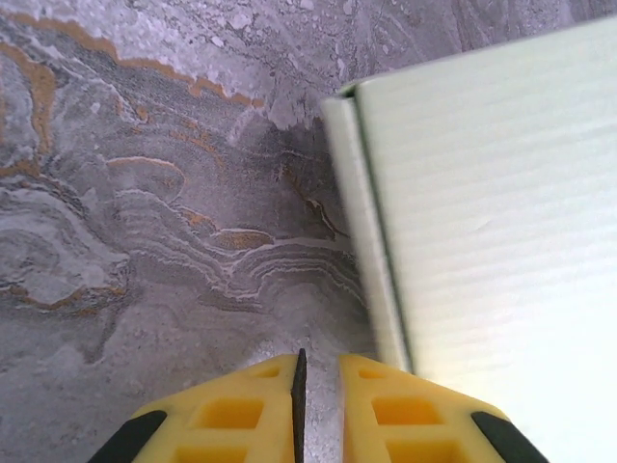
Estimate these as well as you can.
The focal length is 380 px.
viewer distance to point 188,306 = 9.1 cm
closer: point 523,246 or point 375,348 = Point 523,246
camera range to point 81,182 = 7.7 cm
